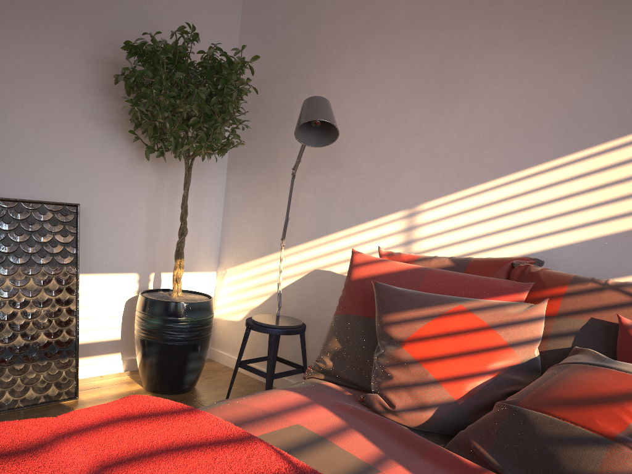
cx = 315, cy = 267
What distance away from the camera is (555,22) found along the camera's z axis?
7.46ft

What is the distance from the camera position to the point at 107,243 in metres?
3.17

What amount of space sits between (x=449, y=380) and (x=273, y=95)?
7.71 feet

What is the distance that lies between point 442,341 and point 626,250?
918 mm

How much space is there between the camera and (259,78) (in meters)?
3.49

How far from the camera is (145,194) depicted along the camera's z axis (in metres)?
3.30

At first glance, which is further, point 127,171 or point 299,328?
point 127,171

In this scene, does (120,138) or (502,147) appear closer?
(502,147)

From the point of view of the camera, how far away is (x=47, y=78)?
9.17 feet

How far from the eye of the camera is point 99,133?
304 centimetres

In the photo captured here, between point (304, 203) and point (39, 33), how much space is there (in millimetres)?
1615

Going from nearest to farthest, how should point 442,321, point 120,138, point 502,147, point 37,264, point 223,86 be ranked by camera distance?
1. point 442,321
2. point 502,147
3. point 37,264
4. point 223,86
5. point 120,138

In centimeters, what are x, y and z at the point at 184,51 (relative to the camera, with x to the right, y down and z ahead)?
(-68, -112, 284)

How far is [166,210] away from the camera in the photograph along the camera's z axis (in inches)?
135

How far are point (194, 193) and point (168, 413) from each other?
7.97 ft

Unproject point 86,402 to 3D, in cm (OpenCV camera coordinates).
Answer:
(-119, 70, 284)

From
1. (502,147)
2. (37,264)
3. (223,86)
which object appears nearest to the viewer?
(502,147)

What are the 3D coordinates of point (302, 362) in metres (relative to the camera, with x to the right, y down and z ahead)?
(-0.08, 0.57, 3.26)

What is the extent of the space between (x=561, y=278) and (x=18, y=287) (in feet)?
7.98

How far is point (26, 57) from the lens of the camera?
271cm

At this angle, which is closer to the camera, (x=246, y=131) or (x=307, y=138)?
(x=307, y=138)

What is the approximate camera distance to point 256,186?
11.6 ft

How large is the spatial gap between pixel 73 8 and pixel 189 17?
2.38 ft
